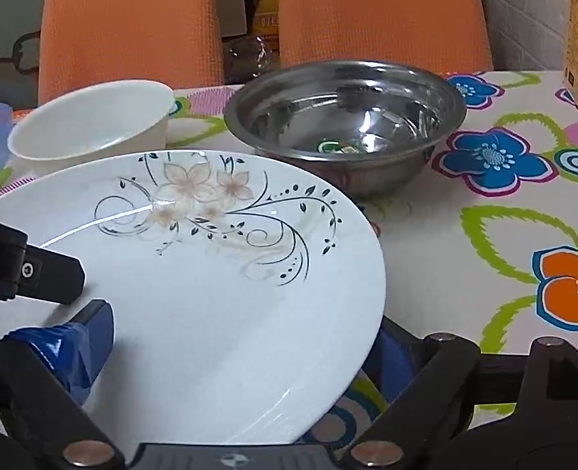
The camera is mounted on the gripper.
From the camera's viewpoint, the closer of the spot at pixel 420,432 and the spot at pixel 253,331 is the spot at pixel 420,432.
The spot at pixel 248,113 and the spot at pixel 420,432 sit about 26.5 centimeters from each other.
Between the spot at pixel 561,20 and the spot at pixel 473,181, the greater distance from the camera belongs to the spot at pixel 561,20.
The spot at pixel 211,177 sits 20.6 centimeters from the camera.
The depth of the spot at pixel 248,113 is 30.5 centimeters.
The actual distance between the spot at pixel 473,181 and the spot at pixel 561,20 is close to 66.2 centimeters.
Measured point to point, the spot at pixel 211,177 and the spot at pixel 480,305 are 13.5 centimeters apart.
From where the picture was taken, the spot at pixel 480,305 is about 21.5 centimeters away.
